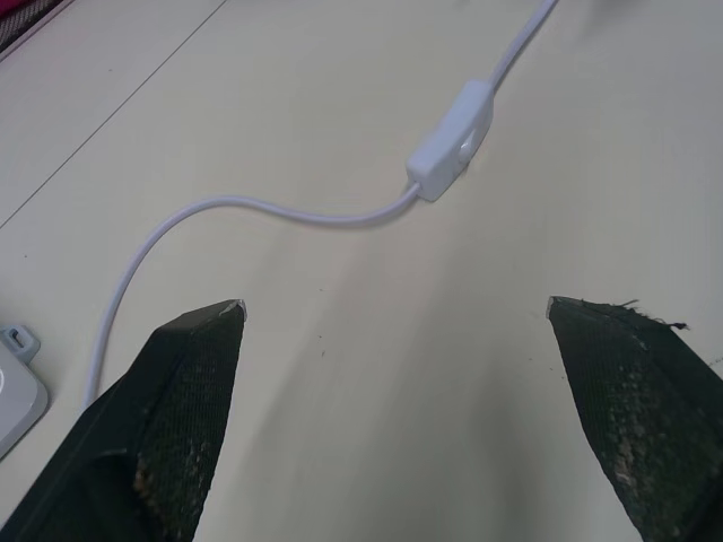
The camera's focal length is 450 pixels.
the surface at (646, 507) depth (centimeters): 7
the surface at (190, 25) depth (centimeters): 35
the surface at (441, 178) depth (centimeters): 20
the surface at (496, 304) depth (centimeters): 18
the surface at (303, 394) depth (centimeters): 18
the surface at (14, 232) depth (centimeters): 27
